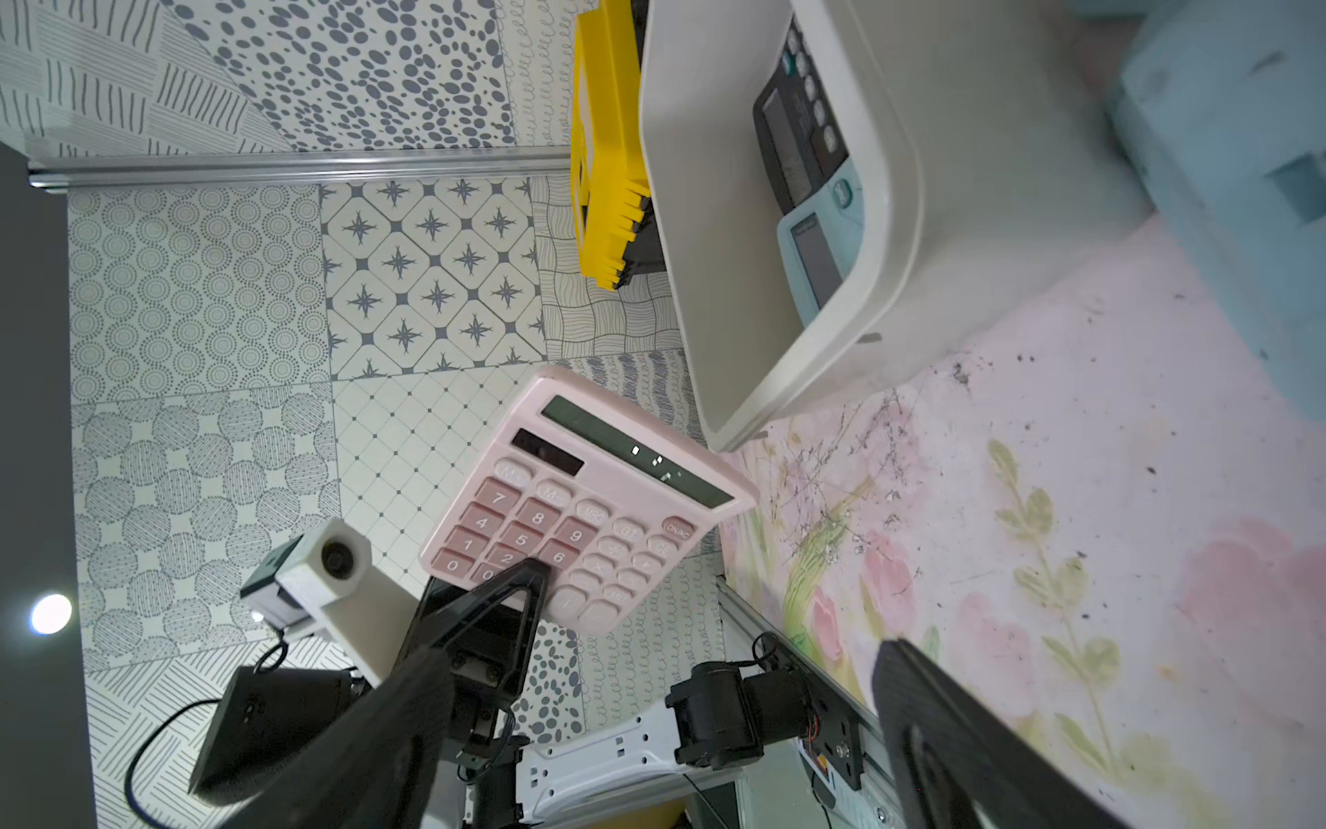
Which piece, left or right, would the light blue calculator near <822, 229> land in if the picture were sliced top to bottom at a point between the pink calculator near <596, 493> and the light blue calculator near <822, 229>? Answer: right
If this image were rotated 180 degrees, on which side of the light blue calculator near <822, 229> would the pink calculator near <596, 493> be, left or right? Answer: right
